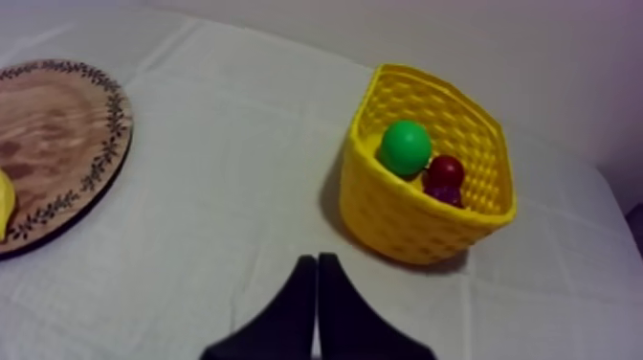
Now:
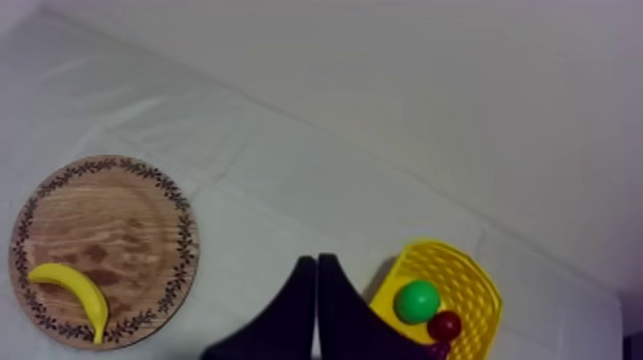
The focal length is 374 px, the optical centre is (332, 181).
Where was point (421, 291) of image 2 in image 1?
[407, 128]
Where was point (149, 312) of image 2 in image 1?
[70, 194]
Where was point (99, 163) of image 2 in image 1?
[18, 69]
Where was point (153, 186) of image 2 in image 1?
[78, 77]
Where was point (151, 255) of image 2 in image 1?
[74, 138]
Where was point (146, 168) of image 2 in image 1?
[71, 64]
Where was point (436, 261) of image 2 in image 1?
[410, 98]
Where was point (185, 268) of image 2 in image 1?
[116, 141]
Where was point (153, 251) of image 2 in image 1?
[77, 134]
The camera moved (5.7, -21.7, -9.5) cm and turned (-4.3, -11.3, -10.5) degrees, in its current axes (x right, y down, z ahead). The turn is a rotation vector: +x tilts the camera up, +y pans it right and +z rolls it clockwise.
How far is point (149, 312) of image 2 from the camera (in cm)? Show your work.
Match in image 1: (70, 194)
Lens distortion: too large to triangulate
Depth by eye ≈ 41.5 cm
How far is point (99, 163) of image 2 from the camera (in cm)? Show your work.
Match in image 1: (18, 69)
Lens distortion: too large to triangulate
Depth by eye ≈ 50.2 cm
